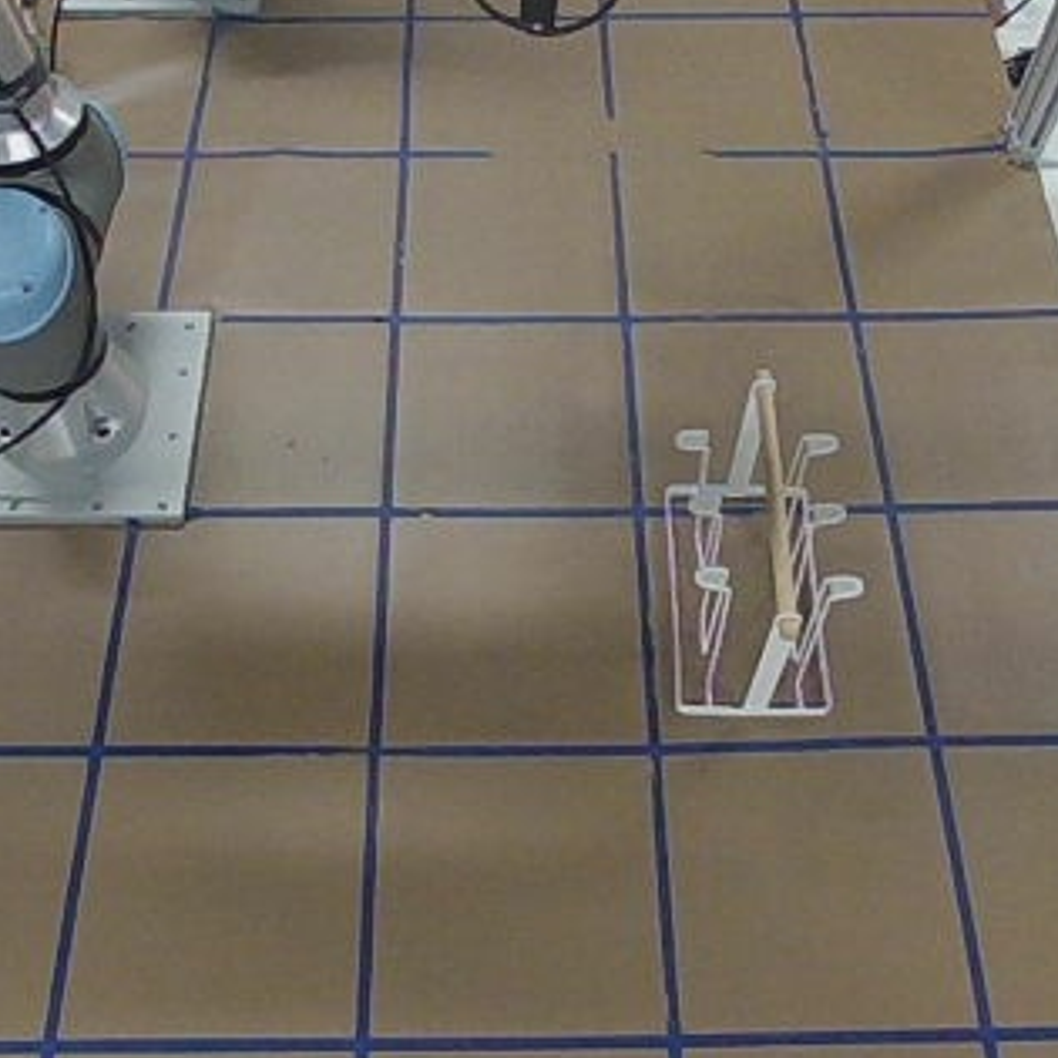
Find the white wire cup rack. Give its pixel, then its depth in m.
(750, 609), 1.112 m
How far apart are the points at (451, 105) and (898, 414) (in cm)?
64.0
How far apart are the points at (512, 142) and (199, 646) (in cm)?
70.6
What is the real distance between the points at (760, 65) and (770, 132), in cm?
11.4
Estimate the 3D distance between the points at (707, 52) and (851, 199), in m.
0.28
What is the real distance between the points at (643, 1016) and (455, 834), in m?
0.21
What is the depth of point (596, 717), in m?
1.08
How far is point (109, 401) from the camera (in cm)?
116.8
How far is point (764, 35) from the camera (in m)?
1.52
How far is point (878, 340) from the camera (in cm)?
127.5
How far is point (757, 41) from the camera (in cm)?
150.9
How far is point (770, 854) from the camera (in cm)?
101.3
